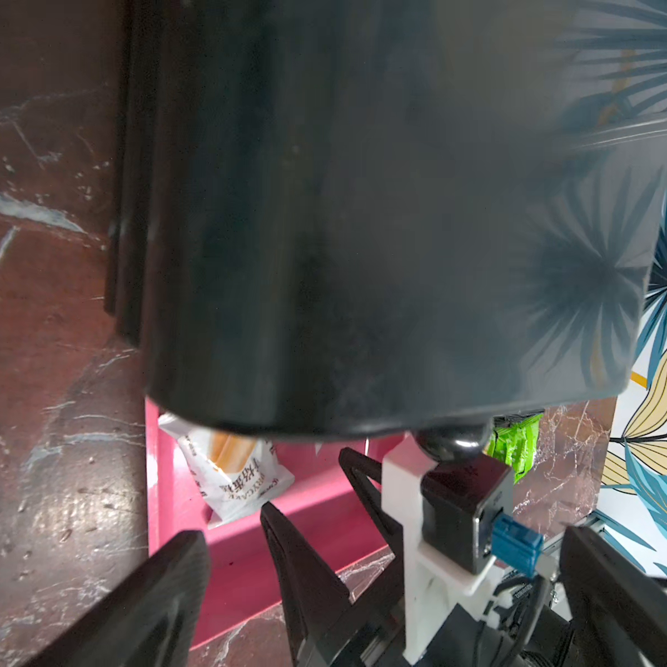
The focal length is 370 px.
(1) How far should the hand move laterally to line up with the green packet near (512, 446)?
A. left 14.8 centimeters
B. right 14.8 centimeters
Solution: B.
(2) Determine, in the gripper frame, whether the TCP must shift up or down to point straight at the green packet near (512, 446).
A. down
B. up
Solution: A.
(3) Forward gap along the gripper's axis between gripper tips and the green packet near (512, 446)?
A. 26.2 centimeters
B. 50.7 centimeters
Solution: A.
